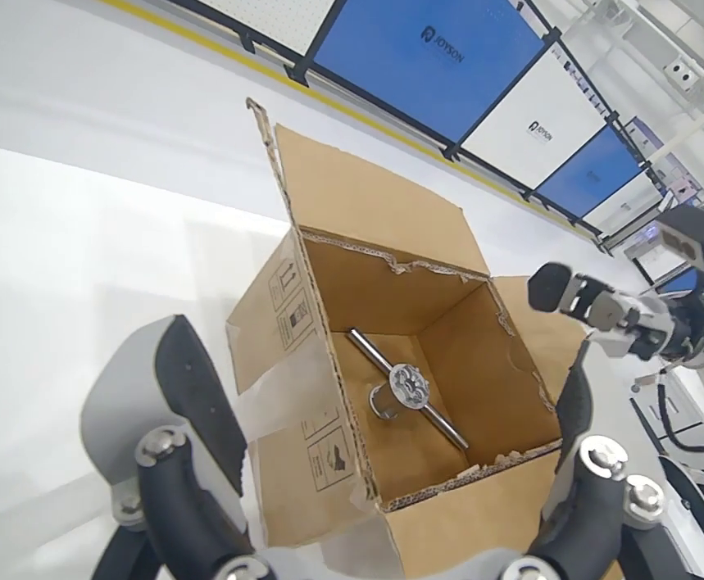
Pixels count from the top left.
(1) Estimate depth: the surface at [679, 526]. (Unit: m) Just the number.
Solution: 1.367
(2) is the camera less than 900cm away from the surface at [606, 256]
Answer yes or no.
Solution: yes
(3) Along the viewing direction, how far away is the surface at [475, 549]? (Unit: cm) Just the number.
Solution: 24.2
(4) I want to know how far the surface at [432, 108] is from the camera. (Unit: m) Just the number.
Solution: 2.862
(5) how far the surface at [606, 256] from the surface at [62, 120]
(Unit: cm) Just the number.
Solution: 531.6
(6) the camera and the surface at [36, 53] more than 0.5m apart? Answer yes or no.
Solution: yes
